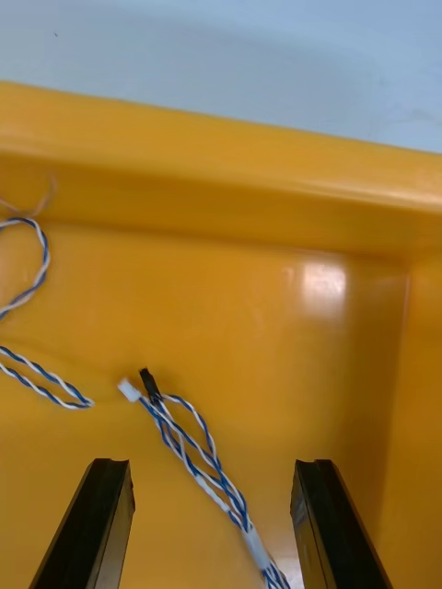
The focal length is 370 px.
1. is the camera less than 9 cm away from pixel x=31, y=55
No
2. Which has more distance from the camera: pixel x=362, y=134 or pixel x=59, y=356?
pixel x=362, y=134
3. Need depth of pixel x=402, y=359 from the camera. [centimetres] Number only.
16.1
4. What's the z-distance of pixel x=385, y=336 from the camera (centimetres)? Number only.
16.1
5. what depth is pixel x=82, y=339 at
[centimetres] Number only.
14.0
